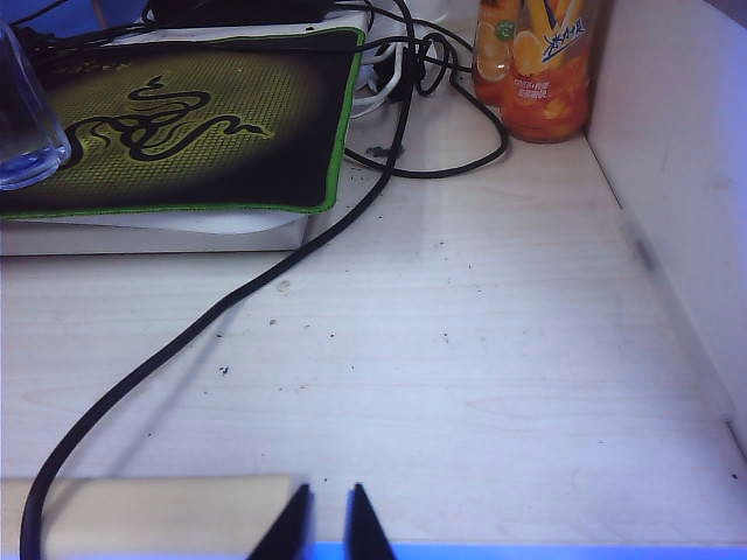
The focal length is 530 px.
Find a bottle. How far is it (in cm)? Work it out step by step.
Position in the image: (545, 86)
Edge pixels: (510, 66), (587, 72)
Span in pixels = sqrt((587 - 510)**2 + (72 - 66)**2) = 77 px
Actual span ~ 5.4 cm
Distance from the camera = focal length * actual span / span in pixels = 530 * 5.4 / 77 = 37.2 cm
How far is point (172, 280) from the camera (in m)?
0.322
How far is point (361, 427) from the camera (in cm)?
23.8
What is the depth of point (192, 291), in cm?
31.4
